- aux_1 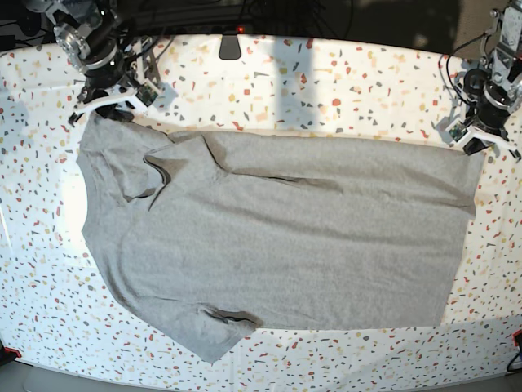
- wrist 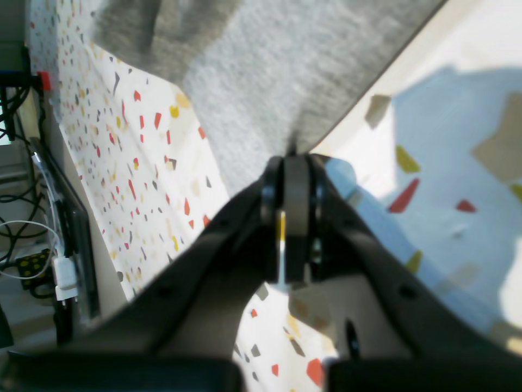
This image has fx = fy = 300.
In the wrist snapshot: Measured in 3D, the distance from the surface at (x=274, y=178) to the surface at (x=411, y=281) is 0.052 metres.
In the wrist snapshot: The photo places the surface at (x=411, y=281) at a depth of 0.064 metres.
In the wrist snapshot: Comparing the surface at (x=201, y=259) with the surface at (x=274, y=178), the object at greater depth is the surface at (x=274, y=178).
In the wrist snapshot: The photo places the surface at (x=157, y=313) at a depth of 0.060 metres.
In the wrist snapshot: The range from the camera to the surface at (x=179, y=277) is 0.069 metres.
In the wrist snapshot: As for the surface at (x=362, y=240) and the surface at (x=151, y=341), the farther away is the surface at (x=362, y=240).
